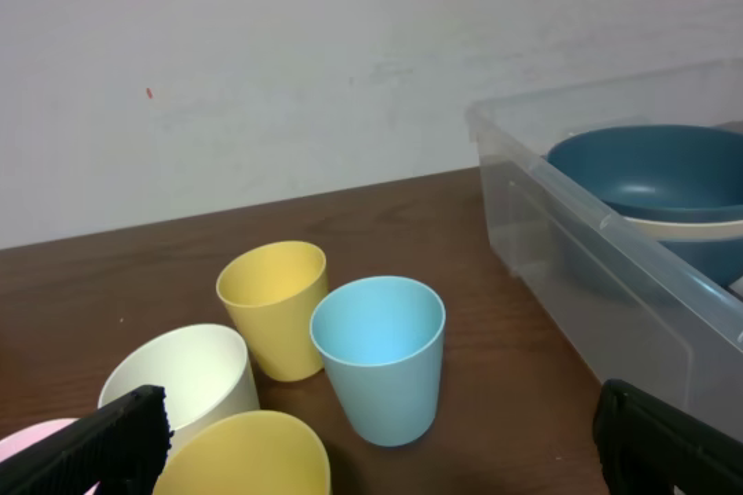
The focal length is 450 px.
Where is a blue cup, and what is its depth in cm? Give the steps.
Pixel: (379, 349)
Endpoints: (377, 277), (377, 444)
Apparent size = 444 - 277 = 167 px
Real size ≈ 10.2 cm
Depth = focal length · real size / apparent size = 450 · 10.2 / 167 = 27.5 cm
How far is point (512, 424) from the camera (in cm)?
27.6
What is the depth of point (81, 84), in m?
0.500
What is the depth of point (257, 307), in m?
0.278
